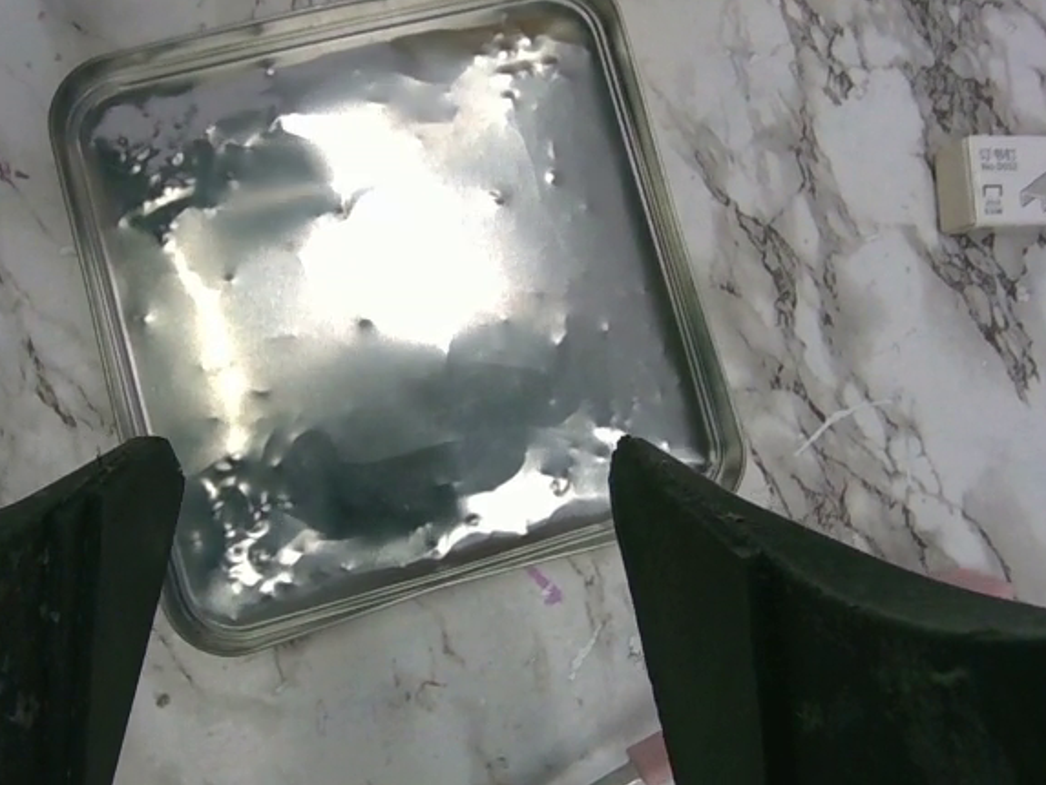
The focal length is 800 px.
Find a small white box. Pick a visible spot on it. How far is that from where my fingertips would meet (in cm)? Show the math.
Where the fingertips would meet: at (390, 454), depth ≈ 14.9 cm
Small white box: at (1014, 179), depth ≈ 26.4 cm
Forward = object depth − fingertip depth = 26.4 − 14.9 = 11.5 cm
Right of the fingertips ≈ 20.5 cm
Down from the fingertips ≈ -7.7 cm
Straight-line distance = √(forward² + right² + down²) = √(11.5² + 20.5² + (-7.7)²) = 24.7 cm
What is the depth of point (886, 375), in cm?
27.1
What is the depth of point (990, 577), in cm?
26.8
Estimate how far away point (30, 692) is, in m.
0.091
